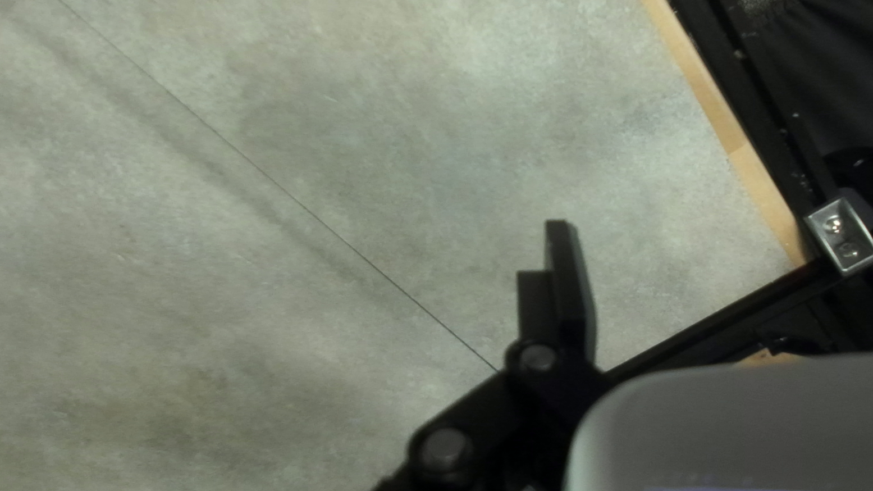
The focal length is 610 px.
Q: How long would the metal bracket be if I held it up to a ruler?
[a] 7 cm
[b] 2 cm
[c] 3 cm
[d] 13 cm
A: [c]
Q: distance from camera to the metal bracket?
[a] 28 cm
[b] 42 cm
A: [a]
